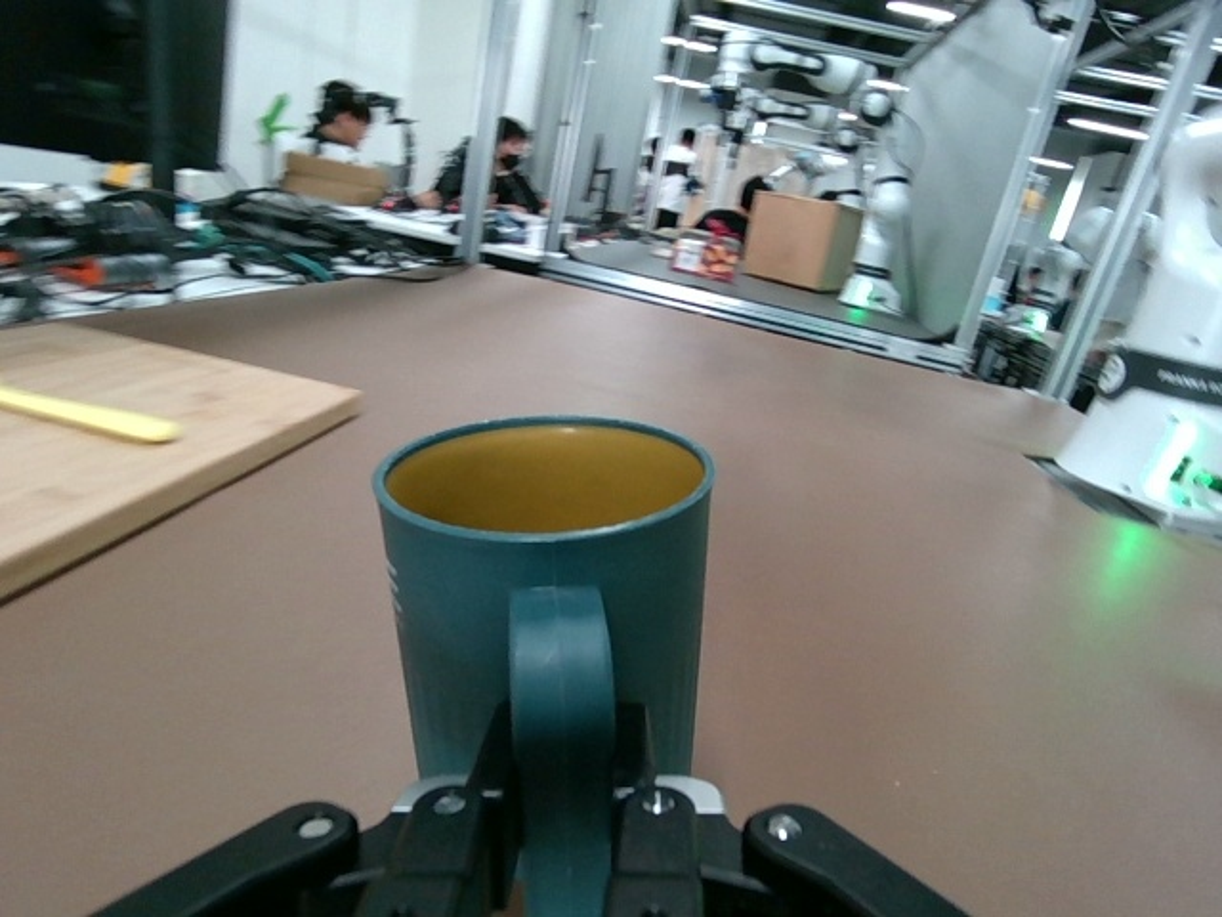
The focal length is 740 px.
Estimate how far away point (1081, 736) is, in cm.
33.0
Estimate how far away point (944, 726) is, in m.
0.32
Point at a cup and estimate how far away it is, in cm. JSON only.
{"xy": [545, 535], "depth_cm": 14.9}
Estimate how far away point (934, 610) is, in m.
0.42
